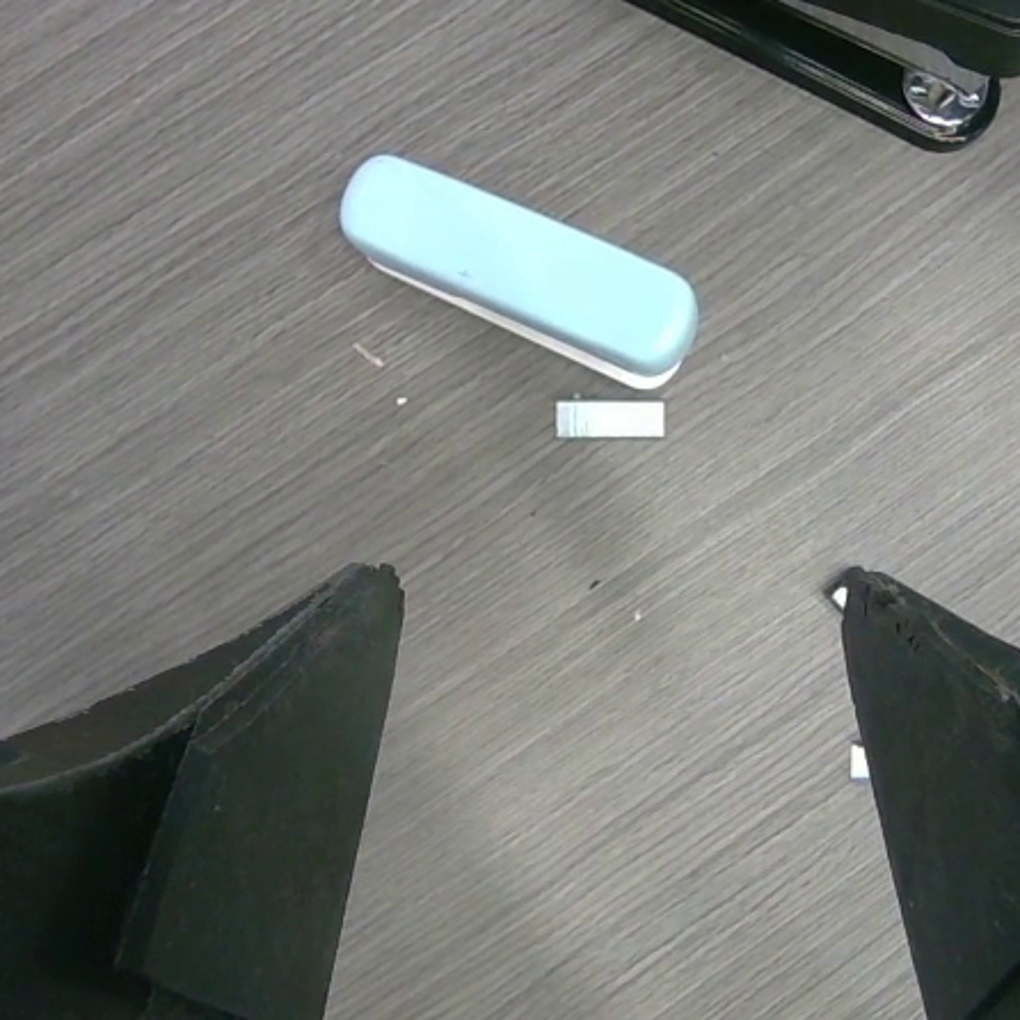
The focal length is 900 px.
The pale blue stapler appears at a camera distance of 239mm.
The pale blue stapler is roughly 31mm across.
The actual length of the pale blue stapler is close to 104mm.
